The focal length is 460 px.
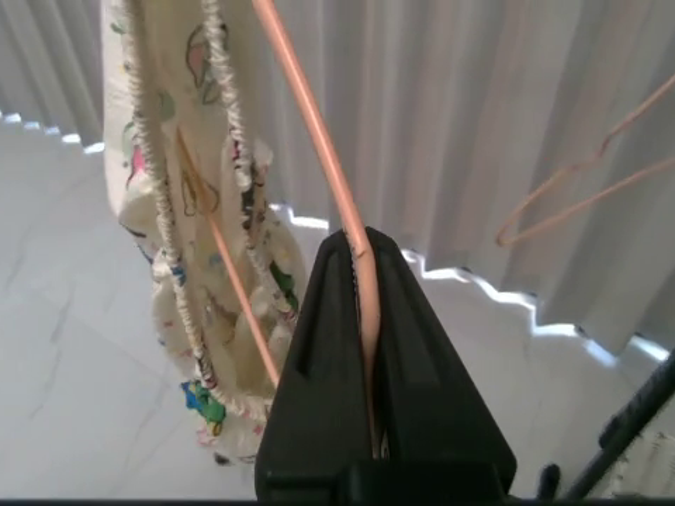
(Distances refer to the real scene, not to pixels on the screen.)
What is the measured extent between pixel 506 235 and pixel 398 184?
1.142ft

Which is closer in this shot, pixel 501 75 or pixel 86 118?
pixel 501 75

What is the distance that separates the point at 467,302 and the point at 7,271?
5.288 ft

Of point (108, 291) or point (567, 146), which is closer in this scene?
point (567, 146)

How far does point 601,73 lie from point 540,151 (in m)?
0.204

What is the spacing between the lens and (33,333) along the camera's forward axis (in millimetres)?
1381

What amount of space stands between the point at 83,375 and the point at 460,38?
1.342 m

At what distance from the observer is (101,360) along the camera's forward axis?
1.327 meters

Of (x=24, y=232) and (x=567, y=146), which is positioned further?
(x=24, y=232)

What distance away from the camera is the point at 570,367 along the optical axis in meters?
1.345

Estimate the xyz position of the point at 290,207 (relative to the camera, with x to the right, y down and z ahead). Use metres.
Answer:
(-0.183, -0.178, 1.754)

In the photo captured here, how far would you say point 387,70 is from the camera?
1156 mm

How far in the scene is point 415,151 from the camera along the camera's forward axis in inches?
51.20

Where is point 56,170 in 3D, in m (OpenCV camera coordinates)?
(-1.271, -0.374, 1.983)

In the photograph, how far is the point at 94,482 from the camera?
107.1 cm

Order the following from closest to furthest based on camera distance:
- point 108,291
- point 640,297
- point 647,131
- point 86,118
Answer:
point 647,131 → point 640,297 → point 108,291 → point 86,118

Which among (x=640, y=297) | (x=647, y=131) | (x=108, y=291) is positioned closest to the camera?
(x=647, y=131)

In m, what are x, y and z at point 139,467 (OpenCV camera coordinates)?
(-0.495, 0.538, 1.108)

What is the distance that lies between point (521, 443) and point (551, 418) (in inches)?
4.83

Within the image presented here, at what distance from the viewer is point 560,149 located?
3.522ft

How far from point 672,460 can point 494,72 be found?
0.815 meters

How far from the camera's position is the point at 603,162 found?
1039 millimetres

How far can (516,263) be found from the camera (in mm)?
1364
